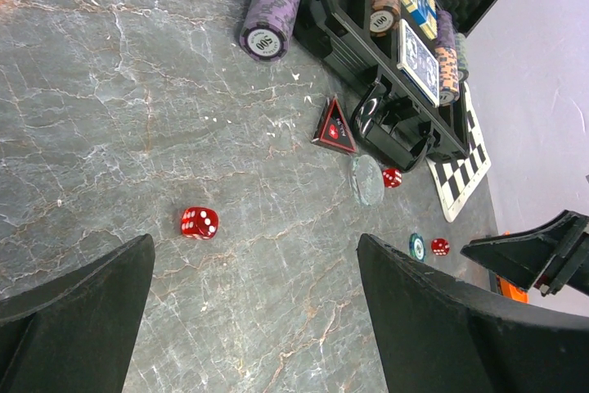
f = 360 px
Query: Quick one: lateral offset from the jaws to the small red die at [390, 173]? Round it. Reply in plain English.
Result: The sideways correction needed to align the end effector with the small red die at [390, 173] is 16 cm right.
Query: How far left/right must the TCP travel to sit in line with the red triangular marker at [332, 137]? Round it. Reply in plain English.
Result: To be in line with the red triangular marker at [332, 137], the fingertips should slide 7 cm right.
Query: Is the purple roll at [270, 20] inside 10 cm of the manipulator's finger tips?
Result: No
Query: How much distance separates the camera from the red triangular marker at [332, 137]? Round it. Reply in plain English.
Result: The camera sees the red triangular marker at [332, 137] at a depth of 35 cm.
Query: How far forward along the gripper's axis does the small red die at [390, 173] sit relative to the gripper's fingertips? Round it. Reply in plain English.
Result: In the gripper's forward direction, the gap from the tips to the small red die at [390, 173] measures 20 cm.
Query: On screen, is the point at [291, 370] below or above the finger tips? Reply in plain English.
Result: The point at [291, 370] appears below the finger tips in the frame.
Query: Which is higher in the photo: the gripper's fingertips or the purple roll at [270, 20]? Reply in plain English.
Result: The purple roll at [270, 20] is higher in the photo.
